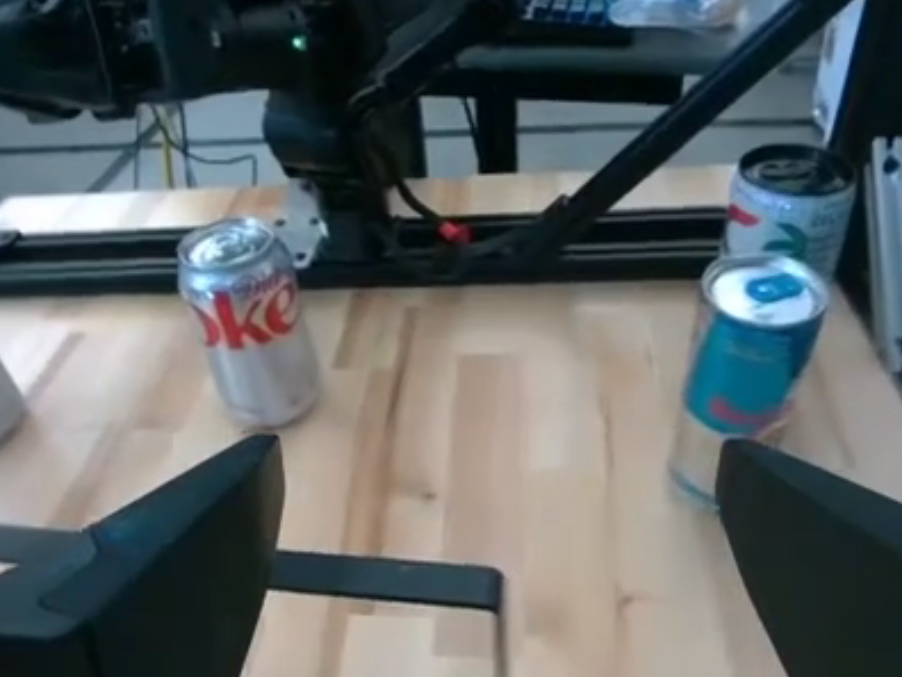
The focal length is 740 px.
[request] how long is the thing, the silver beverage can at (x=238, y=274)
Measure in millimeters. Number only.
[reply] 129
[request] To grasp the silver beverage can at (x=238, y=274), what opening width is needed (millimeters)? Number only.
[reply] 59
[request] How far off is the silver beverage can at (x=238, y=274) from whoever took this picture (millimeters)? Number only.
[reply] 400
